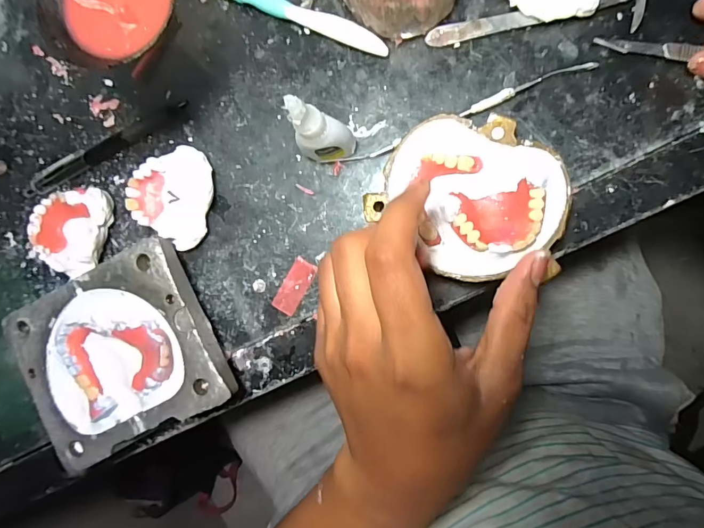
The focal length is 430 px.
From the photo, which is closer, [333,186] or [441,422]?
[441,422]

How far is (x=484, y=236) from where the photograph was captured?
0.811 feet

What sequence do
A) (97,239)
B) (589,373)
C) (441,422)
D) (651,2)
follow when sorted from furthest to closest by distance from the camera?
(589,373)
(97,239)
(651,2)
(441,422)

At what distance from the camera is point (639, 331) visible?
42.7cm

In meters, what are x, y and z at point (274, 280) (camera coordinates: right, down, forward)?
(-0.054, 0.011, 0.306)

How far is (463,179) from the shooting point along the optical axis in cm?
25.9

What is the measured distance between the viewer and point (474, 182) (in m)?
0.26

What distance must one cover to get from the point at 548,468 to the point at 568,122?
0.25m

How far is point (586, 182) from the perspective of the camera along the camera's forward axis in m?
0.27

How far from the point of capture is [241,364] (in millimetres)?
314

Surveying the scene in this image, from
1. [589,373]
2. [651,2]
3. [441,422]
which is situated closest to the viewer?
[441,422]

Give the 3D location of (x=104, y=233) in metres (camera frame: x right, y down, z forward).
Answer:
(-0.178, -0.022, 0.318)

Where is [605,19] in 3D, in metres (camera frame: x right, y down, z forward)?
(0.159, -0.153, 0.258)

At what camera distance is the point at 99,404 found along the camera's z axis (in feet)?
0.95

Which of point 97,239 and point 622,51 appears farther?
point 97,239

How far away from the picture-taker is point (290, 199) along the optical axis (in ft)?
0.99

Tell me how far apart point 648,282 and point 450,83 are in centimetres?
33.9

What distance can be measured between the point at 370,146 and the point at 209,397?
19.5cm

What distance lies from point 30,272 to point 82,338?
9.7cm

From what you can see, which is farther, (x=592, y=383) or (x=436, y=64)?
(x=592, y=383)

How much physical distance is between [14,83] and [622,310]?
57.8cm

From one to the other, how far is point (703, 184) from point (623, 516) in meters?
0.22

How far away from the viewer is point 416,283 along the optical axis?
6.68 inches
